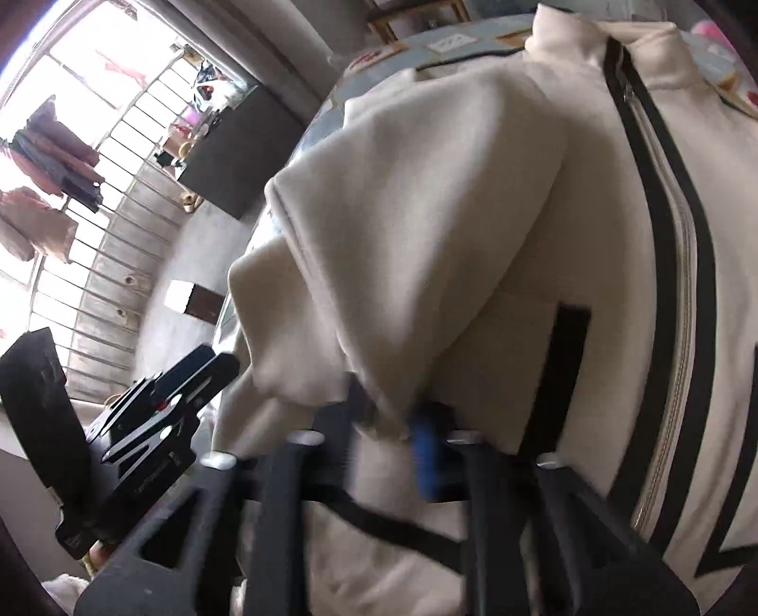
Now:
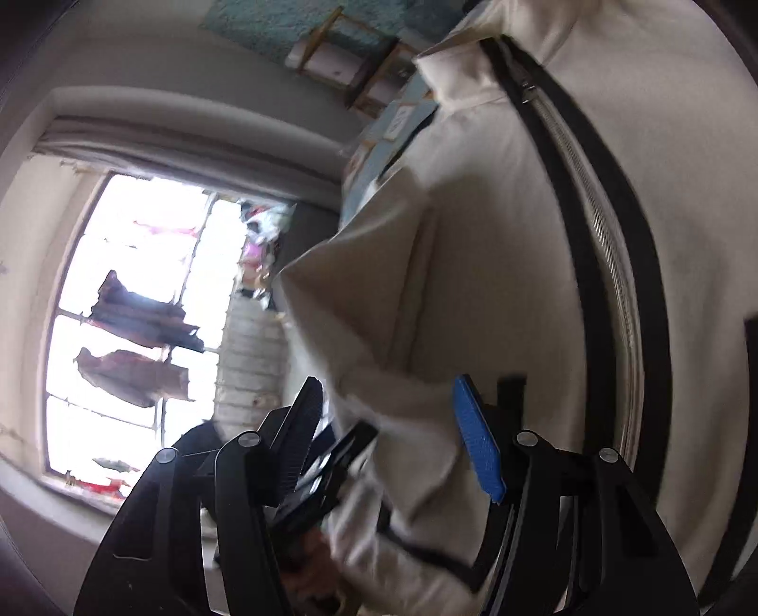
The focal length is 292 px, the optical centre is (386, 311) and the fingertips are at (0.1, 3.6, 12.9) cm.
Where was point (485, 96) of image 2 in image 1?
[584, 70]
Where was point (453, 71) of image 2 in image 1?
[570, 35]
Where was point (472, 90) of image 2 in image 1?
[574, 58]
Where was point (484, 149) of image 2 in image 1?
[567, 103]
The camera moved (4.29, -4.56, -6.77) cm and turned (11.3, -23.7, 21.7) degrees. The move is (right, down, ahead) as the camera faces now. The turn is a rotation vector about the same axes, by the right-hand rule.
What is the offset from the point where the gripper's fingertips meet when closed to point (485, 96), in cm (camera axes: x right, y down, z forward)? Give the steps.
In image 1: (584, 70)
Lens distortion: too large to triangulate
Depth by eye ≈ 17.0 cm
Right of the camera ≈ 7.6 cm
Down from the camera ≈ -16.6 cm
From the fingertips = (right, down, depth) − fingertips = (7.6, -16.6, 17.0) − (0.1, 3.6, 12.9) = (7.5, -20.2, 4.1) cm
Is that point where the fingertips would close? no
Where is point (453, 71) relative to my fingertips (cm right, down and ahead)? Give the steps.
In image 1: (570, 35)
Lens distortion: too large to triangulate
Depth by eye ≈ 16.7 cm
Right of the camera ≈ 5.3 cm
Down from the camera ≈ -18.9 cm
From the fingertips = (right, down, depth) − fingertips = (5.3, -18.9, 16.7) − (0.1, 3.6, 12.9) = (5.2, -22.5, 3.8) cm
Is that point where the fingertips would close? no
